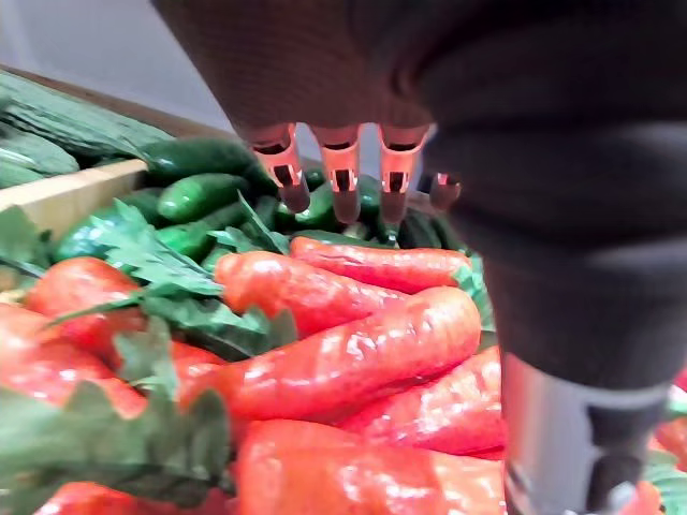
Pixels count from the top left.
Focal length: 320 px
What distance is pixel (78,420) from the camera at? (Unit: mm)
roughly 123 millimetres
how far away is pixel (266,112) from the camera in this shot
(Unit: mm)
roughly 83 millimetres
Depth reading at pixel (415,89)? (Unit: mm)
roughly 62 millimetres
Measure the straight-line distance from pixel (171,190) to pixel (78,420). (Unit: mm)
roughly 220 millimetres
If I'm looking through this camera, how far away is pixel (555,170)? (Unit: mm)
roughly 48 millimetres
